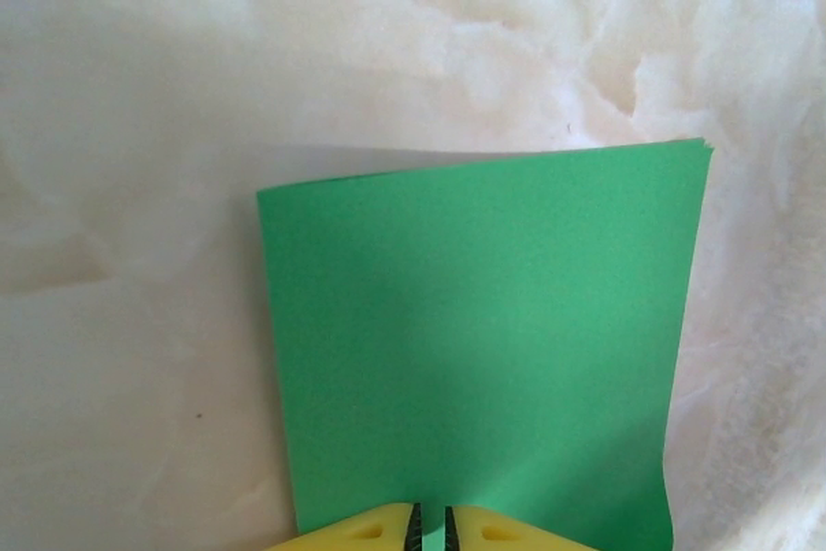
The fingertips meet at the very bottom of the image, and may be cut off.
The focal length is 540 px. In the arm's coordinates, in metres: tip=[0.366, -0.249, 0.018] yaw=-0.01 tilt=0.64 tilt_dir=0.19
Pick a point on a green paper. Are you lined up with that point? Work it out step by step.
Green paper: at (480, 343)
Going straight down, the gripper lands at: (429, 526)
Error right in the picture: about 0.010 m
Error up in the picture: about 0.033 m
Picture right, in the arm's axes = (cos(yaw), sin(yaw)) = (cos(-0.01), sin(-0.01)) = (1.000, -0.010)
Picture up, in the arm's axes = (-sin(yaw), cos(yaw)) = (0.010, 1.000)
Move = error right * picture right + error up * picture up = 0.010 * (1.000, -0.010) + 0.033 * (0.010, 1.000) = (0.010, 0.033) m
Target = tip + move = (0.366, -0.249) + (0.010, 0.033) = (0.376, -0.216) m
Length of the move = sqrt(0.010^2 + 0.033^2) = 0.034 m
Lined up (within 0.02 m)? 0.034 >= 0.02, so no
